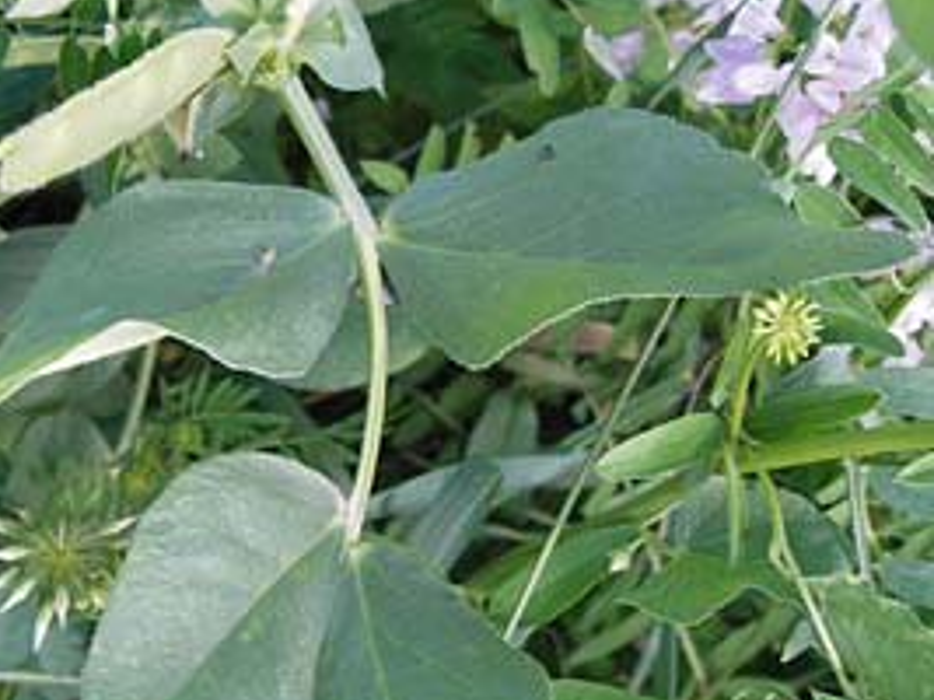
> How far back from the green stem at pixel (369, 288) is the violet flower cluster at pixel (764, 47) along the optical axis in meters?
Around 0.093m deeper.
> depth from camera for the flattened pod at pixel (103, 117)
Answer in meters.
That's 0.311m.
> What is the true 3D distance from the violet flower cluster at pixel (764, 47) to the green stem at pixel (369, 288) in meters?
Roughly 0.108m.
> In this picture, how far from the camera is the large oval leaflet at pixel (599, 229) in meters?
Roughly 0.336m from the viewpoint.
> Tell me the distance between the camera and point (795, 421). Answer in meters.
Somewhere near 0.390m.
> Which one is more distant from the lens: point (40, 656) or point (169, 306)?
Point (40, 656) sits farther back.
